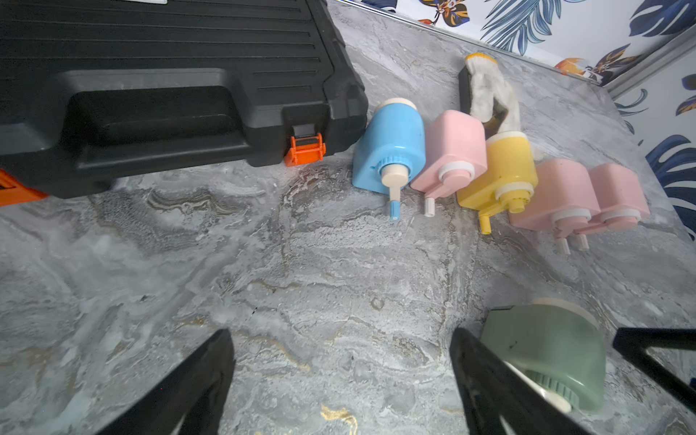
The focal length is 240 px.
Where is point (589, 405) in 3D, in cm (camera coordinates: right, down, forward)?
(18.8, 14.3, 18.5)

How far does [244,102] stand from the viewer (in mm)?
201

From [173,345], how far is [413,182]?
278 millimetres

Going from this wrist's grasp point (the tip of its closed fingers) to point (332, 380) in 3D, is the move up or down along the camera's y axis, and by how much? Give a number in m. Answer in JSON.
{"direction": "down", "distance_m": 0.091}

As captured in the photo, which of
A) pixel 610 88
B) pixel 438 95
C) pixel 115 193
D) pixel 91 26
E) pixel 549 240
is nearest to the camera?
pixel 91 26

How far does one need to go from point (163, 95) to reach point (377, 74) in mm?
289

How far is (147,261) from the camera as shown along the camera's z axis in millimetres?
205

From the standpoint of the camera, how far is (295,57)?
0.762 ft

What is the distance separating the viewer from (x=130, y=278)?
0.650ft

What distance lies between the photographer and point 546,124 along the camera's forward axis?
0.46m

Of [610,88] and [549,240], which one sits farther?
[610,88]

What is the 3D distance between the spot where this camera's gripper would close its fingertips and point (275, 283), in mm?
146

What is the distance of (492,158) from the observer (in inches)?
10.83

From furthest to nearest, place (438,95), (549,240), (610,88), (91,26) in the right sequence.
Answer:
(610,88) → (438,95) → (549,240) → (91,26)

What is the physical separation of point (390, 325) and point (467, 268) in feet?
0.39

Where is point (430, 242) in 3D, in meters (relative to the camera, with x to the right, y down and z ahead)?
(0.105, 0.041, 0.290)

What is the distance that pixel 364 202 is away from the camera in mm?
286

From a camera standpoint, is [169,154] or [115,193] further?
[115,193]

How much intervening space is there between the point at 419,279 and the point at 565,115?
1.632 ft

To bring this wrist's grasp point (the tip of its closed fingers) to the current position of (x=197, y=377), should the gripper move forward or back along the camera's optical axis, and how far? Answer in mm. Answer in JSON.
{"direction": "back", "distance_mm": 21}

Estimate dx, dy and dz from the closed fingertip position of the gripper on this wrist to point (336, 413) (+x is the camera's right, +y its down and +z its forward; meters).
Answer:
(-0.005, 0.111, 0.107)

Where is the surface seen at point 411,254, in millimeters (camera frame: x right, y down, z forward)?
(78, 52, 276)

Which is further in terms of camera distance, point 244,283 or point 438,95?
point 438,95

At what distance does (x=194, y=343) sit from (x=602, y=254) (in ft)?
1.76

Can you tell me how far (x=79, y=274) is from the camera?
0.623 ft

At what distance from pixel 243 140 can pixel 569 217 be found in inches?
14.11

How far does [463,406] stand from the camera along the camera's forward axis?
0.293 feet
